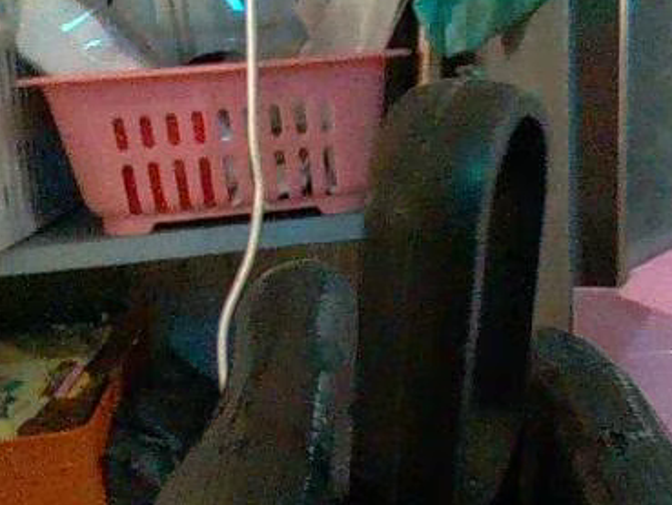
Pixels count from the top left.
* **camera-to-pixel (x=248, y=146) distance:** 57.8 centimetres
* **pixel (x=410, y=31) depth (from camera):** 58.2 centimetres
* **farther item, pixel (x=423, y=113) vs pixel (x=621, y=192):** pixel (x=621, y=192)
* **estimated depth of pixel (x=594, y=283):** 40.6 centimetres
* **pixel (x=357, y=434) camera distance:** 6.3 centimetres
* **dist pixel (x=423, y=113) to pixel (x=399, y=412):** 2.7 centimetres
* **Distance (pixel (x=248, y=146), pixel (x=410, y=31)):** 15.5 centimetres
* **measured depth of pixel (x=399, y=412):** 6.1 centimetres
